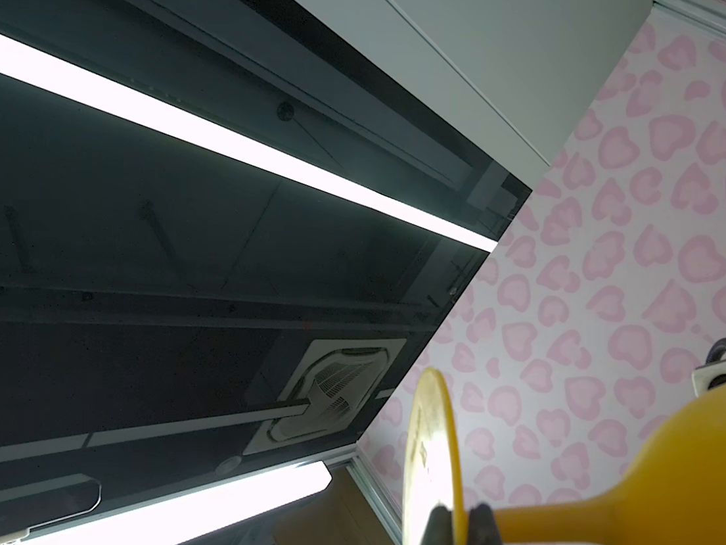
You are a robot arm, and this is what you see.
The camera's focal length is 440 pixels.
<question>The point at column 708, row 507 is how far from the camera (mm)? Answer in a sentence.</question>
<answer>Measured from the camera, the point at column 708, row 507 is 93 mm away.</answer>
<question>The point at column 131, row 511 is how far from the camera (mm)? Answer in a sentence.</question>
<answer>In this image, the depth of the point at column 131, row 511 is roughly 659 mm.</answer>
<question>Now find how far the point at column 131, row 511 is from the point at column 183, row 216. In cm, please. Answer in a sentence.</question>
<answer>distance from the point at column 183, row 216 to the point at column 131, row 511 is roughly 212.5 cm</answer>
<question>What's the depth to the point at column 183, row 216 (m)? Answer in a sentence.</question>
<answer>The point at column 183, row 216 has a depth from the camera of 2.612 m.</answer>
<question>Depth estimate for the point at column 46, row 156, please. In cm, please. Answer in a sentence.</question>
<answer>In this image, the depth of the point at column 46, row 156 is roughly 213.5 cm.</answer>
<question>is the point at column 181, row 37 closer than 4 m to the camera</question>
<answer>Yes.</answer>
